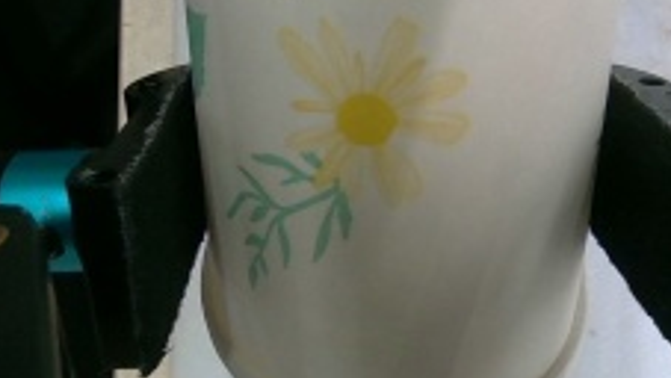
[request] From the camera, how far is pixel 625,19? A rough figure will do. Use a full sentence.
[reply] Seen from the camera, pixel 625,19 lies at a depth of 0.19 meters.
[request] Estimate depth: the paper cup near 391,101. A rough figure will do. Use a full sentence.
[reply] The paper cup near 391,101 has a depth from the camera of 0.06 meters.
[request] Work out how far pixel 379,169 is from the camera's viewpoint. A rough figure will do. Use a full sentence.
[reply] The camera sees pixel 379,169 at a depth of 0.07 meters.
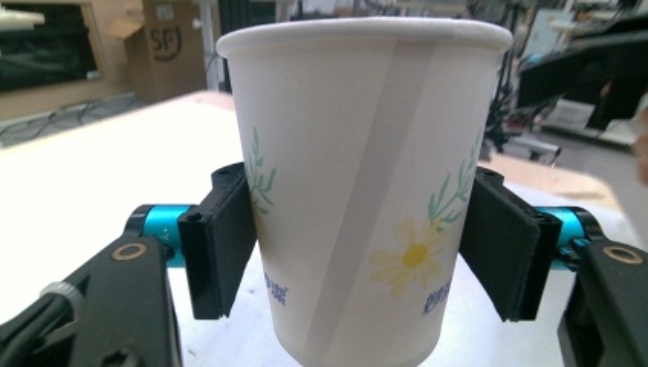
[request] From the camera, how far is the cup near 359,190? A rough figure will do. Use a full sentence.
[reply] Seen from the camera, the cup near 359,190 lies at a depth of 0.06 meters.
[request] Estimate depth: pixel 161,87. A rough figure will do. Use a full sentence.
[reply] Pixel 161,87 has a depth from the camera of 2.13 meters.
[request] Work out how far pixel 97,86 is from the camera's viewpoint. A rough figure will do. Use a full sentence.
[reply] The camera sees pixel 97,86 at a depth of 2.18 meters.
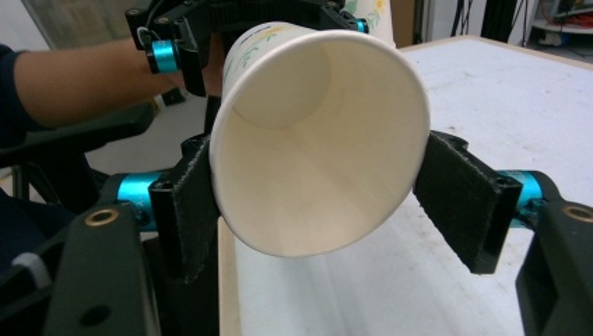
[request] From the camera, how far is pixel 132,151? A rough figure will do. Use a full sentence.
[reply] Seen from the camera, pixel 132,151 lies at a depth of 1.80 meters.
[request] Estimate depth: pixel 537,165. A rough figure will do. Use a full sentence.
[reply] Pixel 537,165 has a depth from the camera of 0.27 meters.
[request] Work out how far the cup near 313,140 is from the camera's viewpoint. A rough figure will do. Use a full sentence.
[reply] The camera sees the cup near 313,140 at a depth of 0.15 meters.
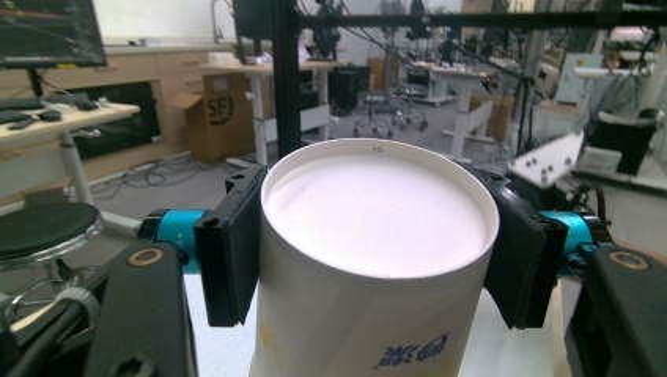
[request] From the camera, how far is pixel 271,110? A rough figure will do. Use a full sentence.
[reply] Seen from the camera, pixel 271,110 lies at a depth of 2.36 meters.
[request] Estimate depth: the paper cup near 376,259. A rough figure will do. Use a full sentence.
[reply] The paper cup near 376,259 has a depth from the camera of 0.06 meters.
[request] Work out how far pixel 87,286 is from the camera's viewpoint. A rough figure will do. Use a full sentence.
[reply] The camera sees pixel 87,286 at a depth of 0.06 meters.
